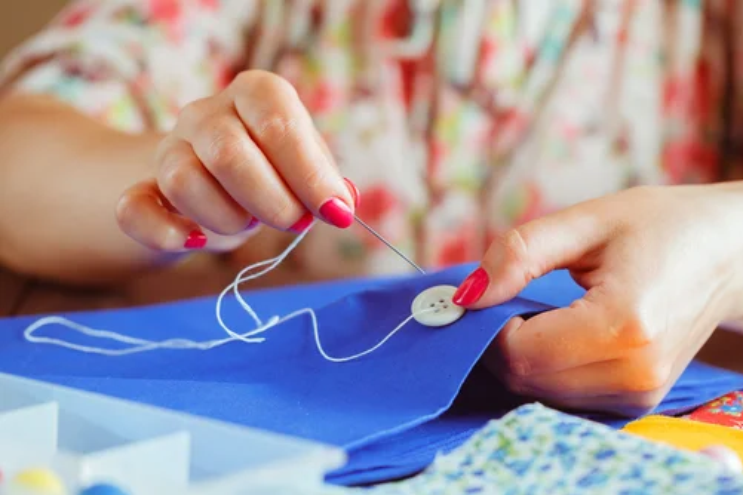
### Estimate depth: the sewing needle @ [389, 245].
615 mm.

